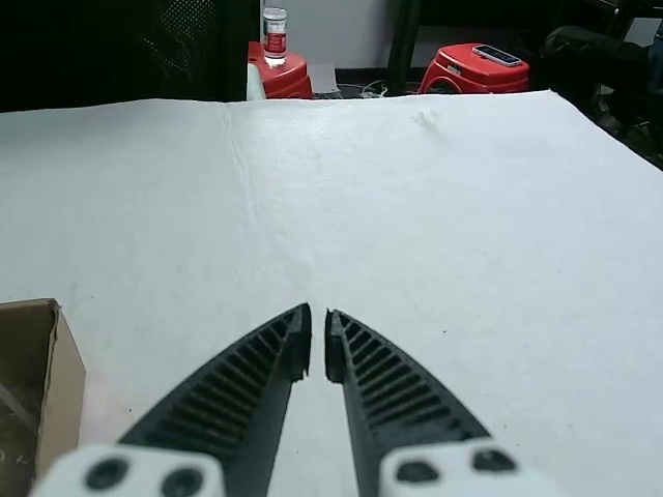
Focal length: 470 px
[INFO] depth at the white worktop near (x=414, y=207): 0.342 metres
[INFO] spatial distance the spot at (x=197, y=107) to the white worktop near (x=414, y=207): 0.221 metres
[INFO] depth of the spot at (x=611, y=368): 0.252 metres
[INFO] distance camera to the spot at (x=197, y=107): 0.420 metres
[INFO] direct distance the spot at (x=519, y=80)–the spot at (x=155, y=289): 1.362 metres
